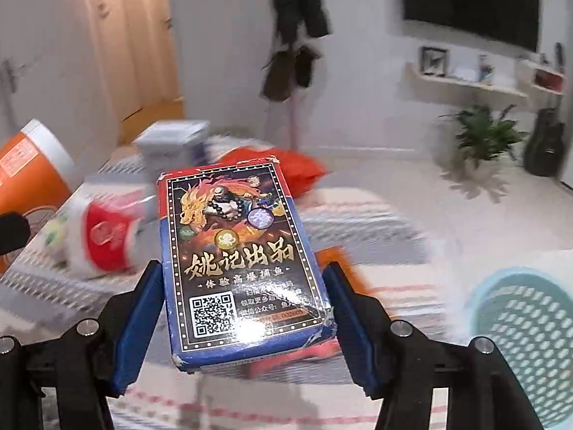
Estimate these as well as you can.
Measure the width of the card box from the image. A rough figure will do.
About 0.06 metres, judging by the image.
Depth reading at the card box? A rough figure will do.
Estimated at 0.11 metres.
